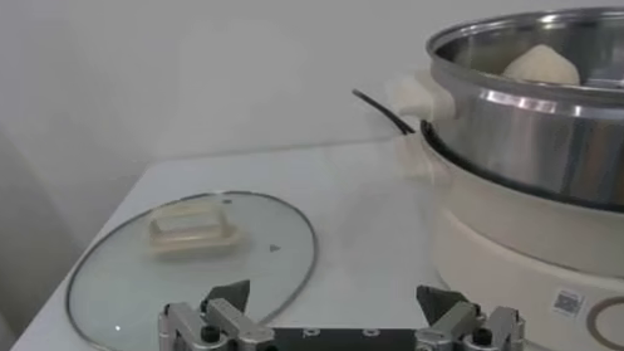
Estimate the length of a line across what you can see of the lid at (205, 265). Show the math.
Actual span ≈ 28.3 cm
Opposite edges: (67, 314), (312, 229)
Span in pixels = √((312 - 67)² + (314 - 229)²) = 259 px
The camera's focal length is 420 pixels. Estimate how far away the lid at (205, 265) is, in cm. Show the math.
Depth = focal length × actual span / span in pixels = 420 × 28.3 / 259 = 45.9 cm
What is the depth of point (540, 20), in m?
0.430
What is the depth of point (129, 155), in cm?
71.8
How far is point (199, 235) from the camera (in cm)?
46.9
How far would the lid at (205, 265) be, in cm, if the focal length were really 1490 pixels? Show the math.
Depth = focal length × actual span / span in pixels = 1490 × 28.3 / 259 = 162.8 cm
